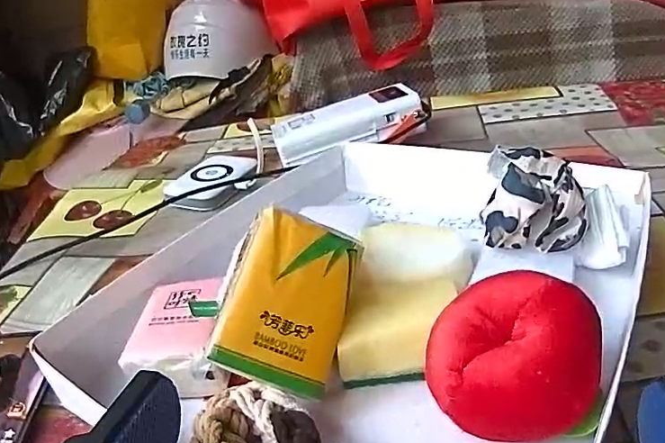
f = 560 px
**Question:** To bring the black-and-white spotted cloth at (538, 203) over to the red plush apple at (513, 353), does the robot need to move it down or up in the image?
**Answer:** down

**Question:** In image coordinates, must the yellow sponge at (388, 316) move up or down to reach the black-and-white spotted cloth at (538, 203)?
**Answer:** up

**Question:** Should the red plush apple be moved right or left so that it lands in the horizontal middle of the photo?
**Answer:** left

